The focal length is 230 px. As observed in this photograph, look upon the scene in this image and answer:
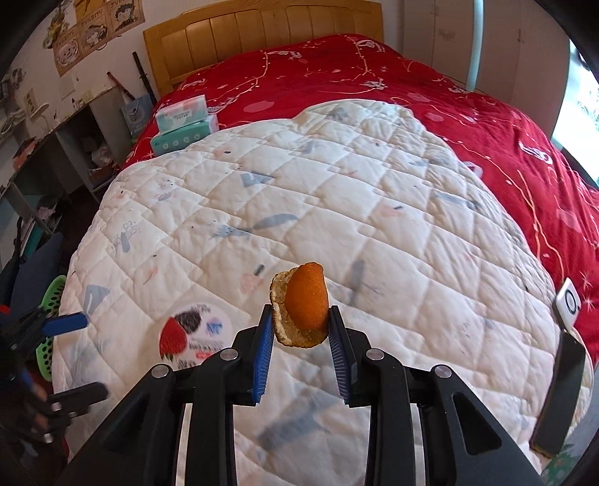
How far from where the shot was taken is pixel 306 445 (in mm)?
118

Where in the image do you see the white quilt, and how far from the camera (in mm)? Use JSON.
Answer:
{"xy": [337, 194], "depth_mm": 282}

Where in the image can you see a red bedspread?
[486, 123]

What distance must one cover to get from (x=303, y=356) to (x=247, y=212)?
18.2 cm

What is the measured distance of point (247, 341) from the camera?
89 millimetres

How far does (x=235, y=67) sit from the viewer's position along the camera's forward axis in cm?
91.9

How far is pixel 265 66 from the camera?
0.900m

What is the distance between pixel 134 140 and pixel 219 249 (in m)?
1.695

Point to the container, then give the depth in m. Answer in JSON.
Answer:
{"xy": [191, 332], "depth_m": 0.176}

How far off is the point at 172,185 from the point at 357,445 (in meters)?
0.408

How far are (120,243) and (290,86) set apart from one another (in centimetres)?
77.2

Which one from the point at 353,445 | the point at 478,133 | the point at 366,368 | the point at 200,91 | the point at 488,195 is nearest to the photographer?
the point at 366,368

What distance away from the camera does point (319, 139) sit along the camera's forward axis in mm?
381

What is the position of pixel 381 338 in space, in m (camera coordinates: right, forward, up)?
(0.068, 0.173, -0.069)

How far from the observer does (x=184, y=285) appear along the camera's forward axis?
0.223 m

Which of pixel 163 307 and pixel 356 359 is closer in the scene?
pixel 356 359

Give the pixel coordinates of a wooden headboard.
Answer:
(261, 33)

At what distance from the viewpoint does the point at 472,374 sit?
0.448 ft

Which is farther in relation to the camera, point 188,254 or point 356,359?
point 188,254

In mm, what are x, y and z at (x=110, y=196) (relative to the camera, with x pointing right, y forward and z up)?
(-386, 343, 119)

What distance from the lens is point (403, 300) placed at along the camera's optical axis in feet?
0.634
